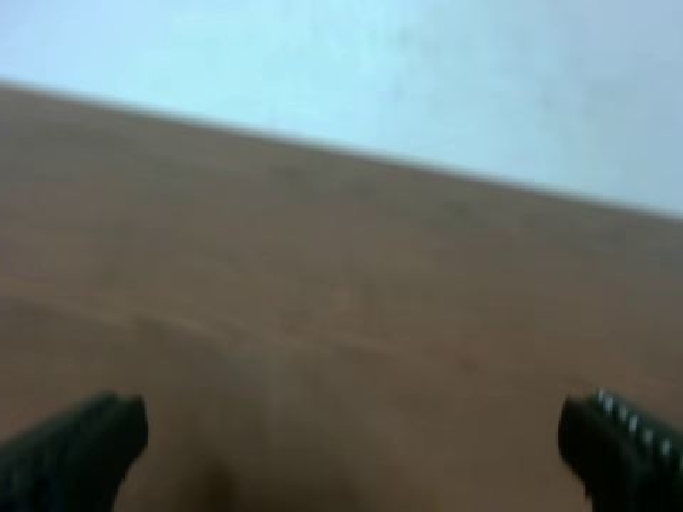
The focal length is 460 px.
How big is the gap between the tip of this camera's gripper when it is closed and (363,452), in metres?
0.18

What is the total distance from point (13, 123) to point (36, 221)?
18.8cm

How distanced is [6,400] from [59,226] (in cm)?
16.2

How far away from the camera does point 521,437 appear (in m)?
0.28

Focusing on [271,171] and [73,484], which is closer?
[73,484]

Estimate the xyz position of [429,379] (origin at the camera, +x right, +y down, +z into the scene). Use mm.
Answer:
(59, 83, 310)

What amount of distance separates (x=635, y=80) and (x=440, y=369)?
0.47 metres

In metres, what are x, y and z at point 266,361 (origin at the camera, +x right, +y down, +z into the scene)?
(-0.047, 0.067, 0.296)

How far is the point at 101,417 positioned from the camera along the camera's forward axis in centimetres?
8.1

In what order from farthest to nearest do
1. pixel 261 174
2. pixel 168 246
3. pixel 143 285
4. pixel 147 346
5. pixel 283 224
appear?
pixel 261 174
pixel 283 224
pixel 168 246
pixel 143 285
pixel 147 346

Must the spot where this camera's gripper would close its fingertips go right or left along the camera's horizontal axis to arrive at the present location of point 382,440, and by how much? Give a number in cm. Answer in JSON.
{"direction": "right", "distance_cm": 2.1}

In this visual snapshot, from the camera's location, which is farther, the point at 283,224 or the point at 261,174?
the point at 261,174

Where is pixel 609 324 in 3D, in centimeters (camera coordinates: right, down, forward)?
(23.9, 6.1, 40.2)

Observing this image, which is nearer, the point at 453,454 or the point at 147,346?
the point at 453,454

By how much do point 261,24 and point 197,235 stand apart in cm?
27.6

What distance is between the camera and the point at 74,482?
73mm

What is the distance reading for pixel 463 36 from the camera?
1.711 ft

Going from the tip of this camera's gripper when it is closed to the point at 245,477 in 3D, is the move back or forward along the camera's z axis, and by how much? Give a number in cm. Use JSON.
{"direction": "forward", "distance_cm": 13.8}

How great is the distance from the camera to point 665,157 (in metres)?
0.60

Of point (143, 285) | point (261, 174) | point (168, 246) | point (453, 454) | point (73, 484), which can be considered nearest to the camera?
point (73, 484)

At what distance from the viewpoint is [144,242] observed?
0.37 meters

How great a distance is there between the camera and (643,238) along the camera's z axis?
0.57 m

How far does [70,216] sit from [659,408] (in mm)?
475

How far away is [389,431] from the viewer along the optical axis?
0.888 ft

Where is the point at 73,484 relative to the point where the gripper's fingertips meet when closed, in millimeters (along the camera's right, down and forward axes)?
(-44, 2, -23)

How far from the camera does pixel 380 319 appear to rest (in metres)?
0.35

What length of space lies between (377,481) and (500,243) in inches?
12.11
